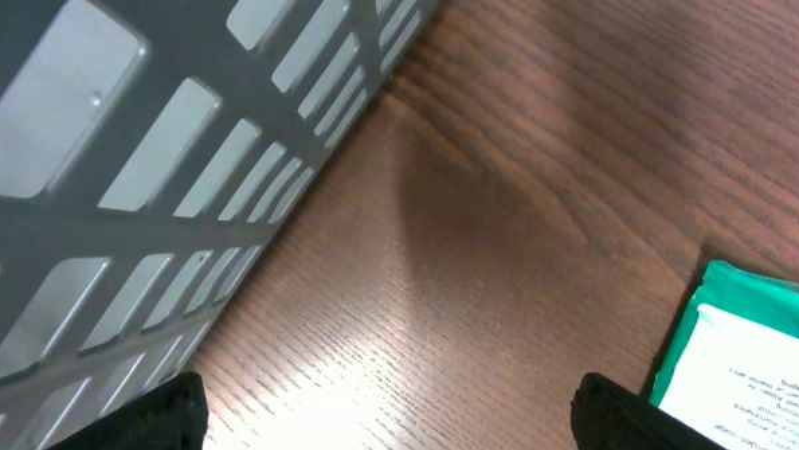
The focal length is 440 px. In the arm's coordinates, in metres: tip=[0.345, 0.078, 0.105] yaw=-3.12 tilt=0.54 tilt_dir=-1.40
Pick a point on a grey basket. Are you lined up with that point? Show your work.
Grey basket: at (83, 85)
Spot straight below the gripper: (407, 332)
Gap right in the image ≈ -0.168 m
Gap up in the image ≈ 0.125 m
Image right, in the arm's axes = (cos(yaw), sin(yaw)) = (cos(-3.12), sin(-3.12)) = (-1.000, -0.022)
Image up, in the arm's axes = (-sin(yaw), cos(yaw)) = (0.022, -1.000)
Move = gap right × image right + gap up × image up = -0.168 × (-1.000, -0.022) + 0.125 × (0.022, -1.000) = (0.171, -0.121) m
New position = tip + move = (0.345, 0.078) + (0.171, -0.121) = (0.516, -0.043) m
Distance to move = √(0.171² + (-0.121)²) = 0.209 m
Lined up (within 0.02 m)? 0.209 ≥ 0.02, so no
